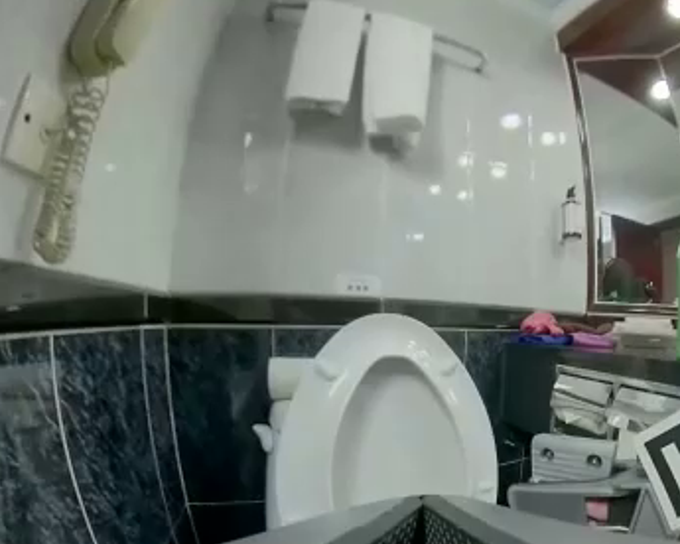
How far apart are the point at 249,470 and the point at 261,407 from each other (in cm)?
15.3

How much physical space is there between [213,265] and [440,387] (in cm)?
51.0

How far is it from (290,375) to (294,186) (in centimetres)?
40.2

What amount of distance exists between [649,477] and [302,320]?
0.616 m

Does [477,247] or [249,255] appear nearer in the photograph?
[249,255]

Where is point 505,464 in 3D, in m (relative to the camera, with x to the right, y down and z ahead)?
(0.458, 0.541, 0.636)

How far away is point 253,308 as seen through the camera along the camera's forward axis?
0.635 meters

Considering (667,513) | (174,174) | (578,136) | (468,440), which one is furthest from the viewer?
(578,136)

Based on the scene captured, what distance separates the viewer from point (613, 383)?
35.6 centimetres

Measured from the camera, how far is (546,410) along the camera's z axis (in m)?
0.502

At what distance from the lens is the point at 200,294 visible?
0.627 m

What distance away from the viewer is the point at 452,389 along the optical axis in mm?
420

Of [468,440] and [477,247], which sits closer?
[468,440]

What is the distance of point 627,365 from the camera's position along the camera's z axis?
33.5cm

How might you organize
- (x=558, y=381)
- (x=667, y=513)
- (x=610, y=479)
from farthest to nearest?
(x=558, y=381) → (x=610, y=479) → (x=667, y=513)

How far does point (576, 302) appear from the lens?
0.742 m

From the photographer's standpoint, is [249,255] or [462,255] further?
[462,255]

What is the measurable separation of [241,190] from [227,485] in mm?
648

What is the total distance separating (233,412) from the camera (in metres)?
0.595

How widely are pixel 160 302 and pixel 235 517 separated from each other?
0.505m

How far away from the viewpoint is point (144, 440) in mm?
445

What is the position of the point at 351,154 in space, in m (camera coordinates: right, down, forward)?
(0.021, -0.275, 0.709)

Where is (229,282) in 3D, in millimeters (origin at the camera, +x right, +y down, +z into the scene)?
(-230, 17, 637)
